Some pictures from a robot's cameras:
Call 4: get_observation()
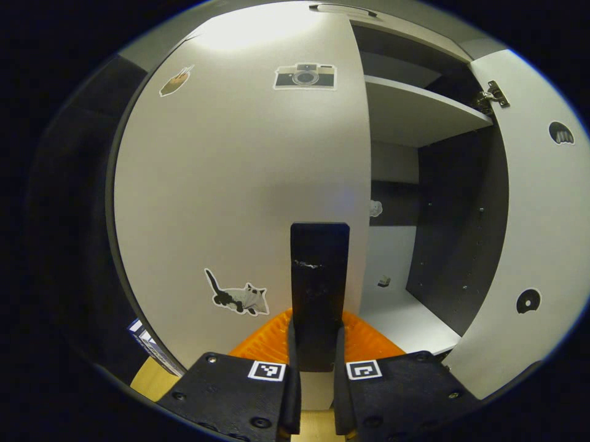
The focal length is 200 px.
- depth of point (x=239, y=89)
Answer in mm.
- 122 mm
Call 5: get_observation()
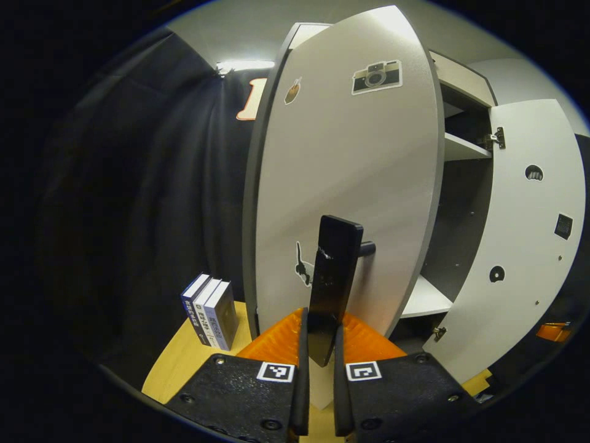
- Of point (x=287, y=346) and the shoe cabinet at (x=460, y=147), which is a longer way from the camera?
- The shoe cabinet at (x=460, y=147)
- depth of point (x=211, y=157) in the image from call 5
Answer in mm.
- 377 mm
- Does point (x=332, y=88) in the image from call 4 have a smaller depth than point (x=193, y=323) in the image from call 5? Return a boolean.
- True
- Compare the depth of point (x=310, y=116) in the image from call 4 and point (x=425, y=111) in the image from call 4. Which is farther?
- Point (x=425, y=111) in the image from call 4
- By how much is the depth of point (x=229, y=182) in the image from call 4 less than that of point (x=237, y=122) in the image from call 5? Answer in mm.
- 231 mm
